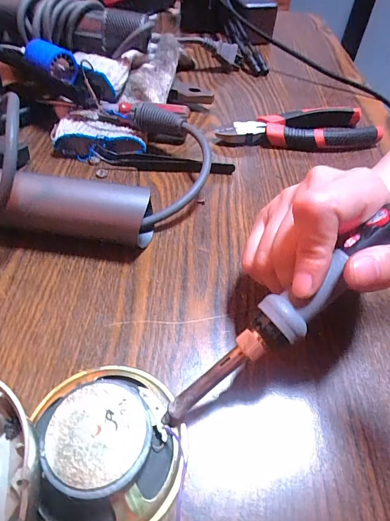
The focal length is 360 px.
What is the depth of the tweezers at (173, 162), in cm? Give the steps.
Opposite edges: (93, 151), (235, 169)
True size across the view: about 12.1 cm
Size in pixels = sqrt((235 - 93)^2 + (169 - 151)^2) = 143 px
Distance = focal length * true size / size in pixels = 360 * 12.1 / 143 = 30.5 cm
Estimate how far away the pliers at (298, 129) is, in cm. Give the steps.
Opposite edges: (215, 136), (381, 127)
True size across the view: about 16.3 cm
Size in pixels = sqrt((381 - 215)^2 + (136 - 127)^2) = 166 px
Distance = focal length * true size / size in pixels = 360 * 16.3 / 166 = 35.3 cm
